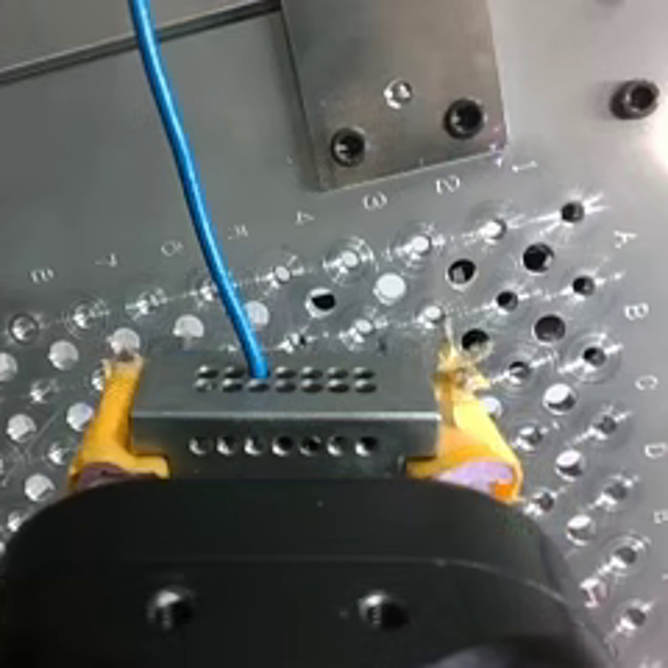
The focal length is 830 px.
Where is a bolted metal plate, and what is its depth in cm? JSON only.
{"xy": [613, 254], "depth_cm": 22.5}
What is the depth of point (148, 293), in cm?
24.6
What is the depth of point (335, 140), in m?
0.22
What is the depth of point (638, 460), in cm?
23.6
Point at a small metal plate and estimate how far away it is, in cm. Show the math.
Position in the image: (385, 84)
Edges: (301, 95), (493, 63)
Span in the image = √((493 - 301)² + (95 - 63)²) = 195 px
Actual span ≈ 5.0 cm
Distance from the camera = focal length × actual span / span in the image = 830 × 5.0 / 195 = 21.3 cm
